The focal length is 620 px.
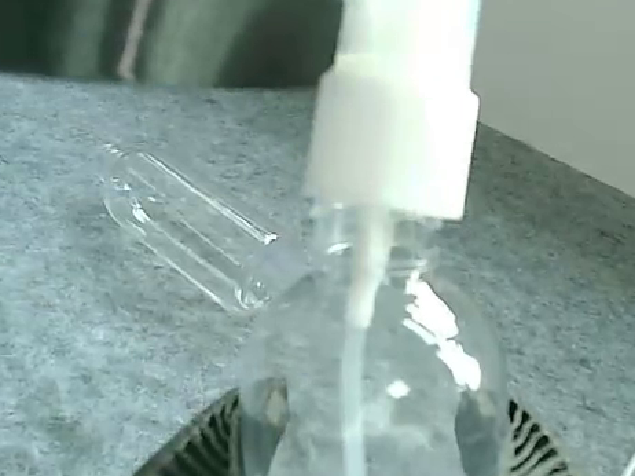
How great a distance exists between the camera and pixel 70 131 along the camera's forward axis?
14.42 inches

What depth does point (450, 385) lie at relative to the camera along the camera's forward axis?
0.305 ft

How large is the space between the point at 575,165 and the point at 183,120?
10.74 inches

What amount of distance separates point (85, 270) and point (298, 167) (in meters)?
0.14

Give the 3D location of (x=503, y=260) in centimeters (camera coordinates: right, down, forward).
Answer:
(10.3, 1.2, 33.5)

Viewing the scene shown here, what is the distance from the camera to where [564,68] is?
0.42 metres

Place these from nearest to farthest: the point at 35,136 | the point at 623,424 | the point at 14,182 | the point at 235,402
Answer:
the point at 235,402 → the point at 623,424 → the point at 14,182 → the point at 35,136

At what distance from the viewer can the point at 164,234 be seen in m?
0.31

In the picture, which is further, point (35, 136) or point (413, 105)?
point (35, 136)

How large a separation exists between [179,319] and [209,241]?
5.5 centimetres

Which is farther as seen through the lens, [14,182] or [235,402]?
[14,182]

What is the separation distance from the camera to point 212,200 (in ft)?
1.10

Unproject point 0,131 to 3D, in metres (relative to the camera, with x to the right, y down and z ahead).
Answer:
(-0.170, -0.057, 0.355)

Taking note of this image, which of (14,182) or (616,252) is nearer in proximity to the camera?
(14,182)

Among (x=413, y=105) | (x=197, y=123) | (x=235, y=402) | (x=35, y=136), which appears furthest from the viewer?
(x=197, y=123)

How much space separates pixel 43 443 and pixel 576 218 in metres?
0.32

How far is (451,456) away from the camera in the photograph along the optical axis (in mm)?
93

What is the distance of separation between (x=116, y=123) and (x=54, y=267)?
130 mm

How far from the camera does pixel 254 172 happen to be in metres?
0.36

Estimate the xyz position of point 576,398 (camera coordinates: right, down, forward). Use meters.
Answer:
(0.114, 0.070, 0.262)

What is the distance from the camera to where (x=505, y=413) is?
0.10 m

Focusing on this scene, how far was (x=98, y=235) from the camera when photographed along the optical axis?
0.982 feet

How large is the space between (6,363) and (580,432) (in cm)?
22.6
